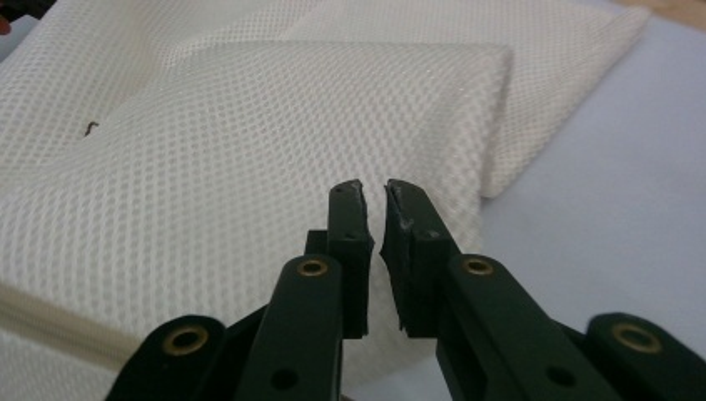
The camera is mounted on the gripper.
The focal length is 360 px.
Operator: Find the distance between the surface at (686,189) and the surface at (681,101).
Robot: 6.2 cm
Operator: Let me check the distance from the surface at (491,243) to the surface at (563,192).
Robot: 4.9 cm
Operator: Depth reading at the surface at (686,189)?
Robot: 17.8 cm
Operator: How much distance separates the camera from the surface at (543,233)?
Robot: 17.9 cm
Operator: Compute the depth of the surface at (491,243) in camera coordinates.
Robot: 17.8 cm
